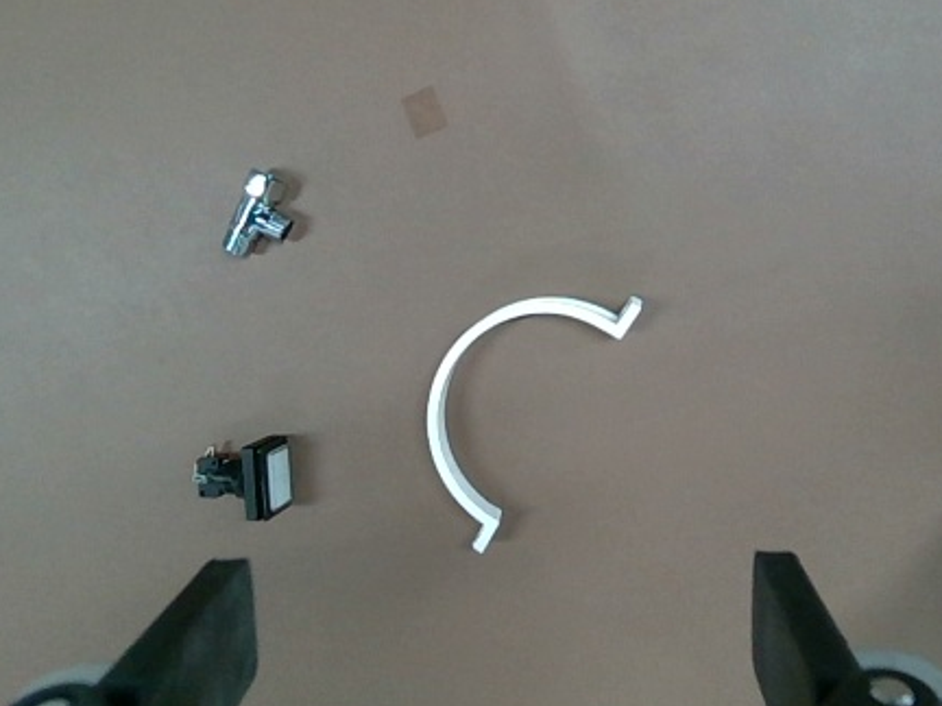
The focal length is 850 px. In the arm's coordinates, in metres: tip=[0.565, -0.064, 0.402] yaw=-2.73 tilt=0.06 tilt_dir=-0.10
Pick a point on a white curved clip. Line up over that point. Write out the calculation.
White curved clip: pixel (600, 319)
Spot straight below the gripper: (575, 311)
Offset right in the picture ≈ 0.018 m
Offset up in the picture ≈ -0.004 m
Picture right, in the arm's axes = (cos(yaw), sin(yaw)) = (cos(-2.73), sin(-2.73)) = (-0.916, -0.400)
Picture up, in the arm's axes = (-sin(yaw), cos(yaw)) = (0.400, -0.916)
Move = offset right × picture right + offset up × picture up = 0.018 × (-0.916, -0.400) + (-0.004) × (0.400, -0.916) = (-0.018, -0.004) m
New position = tip + move = (0.565, -0.064) + (-0.018, -0.004) = (0.547, -0.068) m
Distance to move = √((-0.018)² + (-0.004)²) = 0.018 m
Lined up already (within 0.02 m)? 0.018 < 0.02, so yes
